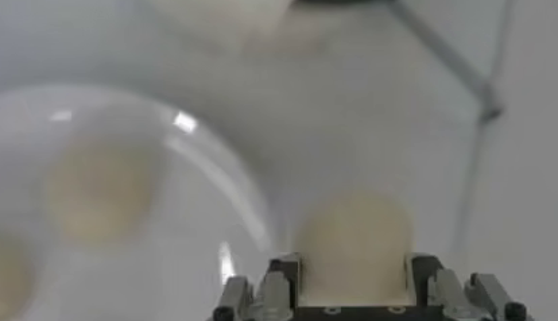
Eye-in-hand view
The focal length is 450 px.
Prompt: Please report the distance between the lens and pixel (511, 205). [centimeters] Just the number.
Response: 53.7

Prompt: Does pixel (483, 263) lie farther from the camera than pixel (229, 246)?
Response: Yes

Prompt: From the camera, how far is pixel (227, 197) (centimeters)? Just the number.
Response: 41.3

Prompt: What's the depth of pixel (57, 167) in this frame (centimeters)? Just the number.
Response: 38.4

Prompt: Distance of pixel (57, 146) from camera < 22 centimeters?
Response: No

